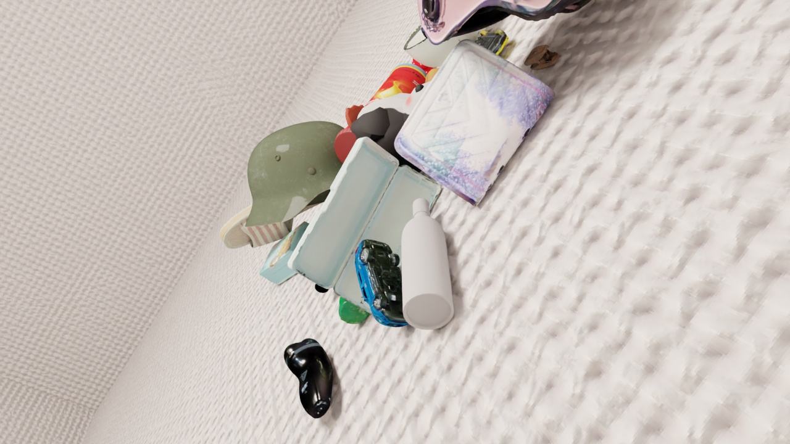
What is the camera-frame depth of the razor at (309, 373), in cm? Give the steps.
Edge pixels: (295, 342), (324, 414)
Actual size across the line of sight: about 10.0 cm
Size in the image = sqrt((324 - 295)^2 + (414 - 342)^2) = 78 px
Focal length: about 570 px
Distance = focal length * actual size / size in the image = 570 * 10.0 / 78 = 73.1 cm
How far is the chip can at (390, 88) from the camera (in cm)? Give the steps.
Edge pixels: (334, 151), (423, 65)
Actual size across the line of sight: about 20.8 cm
Size in the image = sqrt((423 - 334)^2 + (151 - 65)^2) = 124 px
Distance = focal length * actual size / size in the image = 570 * 20.8 / 124 = 95.6 cm
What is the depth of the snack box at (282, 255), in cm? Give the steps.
Edge pixels: (304, 221), (275, 283)
Actual size across the line of sight: about 14.1 cm
Size in the image = sqrt((304 - 275)^2 + (283 - 221)^2) = 68 px
Distance = focal length * actual size / size in the image = 570 * 14.1 / 68 = 118.2 cm
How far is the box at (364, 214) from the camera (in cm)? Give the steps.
Edge pixels: (395, 158), (319, 286)
Actual size across the line of sight: about 19.4 cm
Size in the image = sqrt((395 - 319)^2 + (286 - 158)^2) = 149 px
Distance = focal length * actual size / size in the image = 570 * 19.4 / 149 = 74.2 cm
